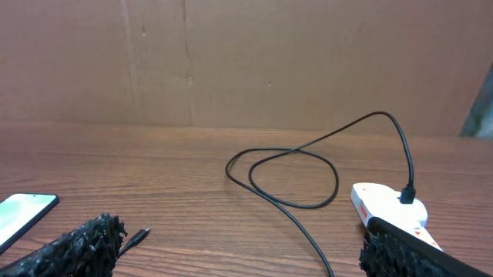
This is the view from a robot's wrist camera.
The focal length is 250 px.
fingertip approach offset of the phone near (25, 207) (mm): 208
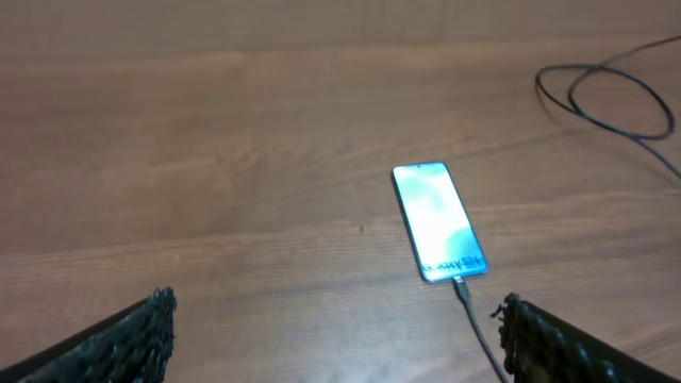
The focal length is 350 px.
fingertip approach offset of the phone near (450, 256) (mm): 246
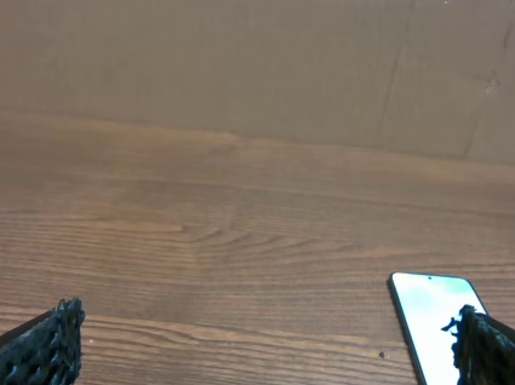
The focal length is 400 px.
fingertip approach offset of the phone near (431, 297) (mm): 194
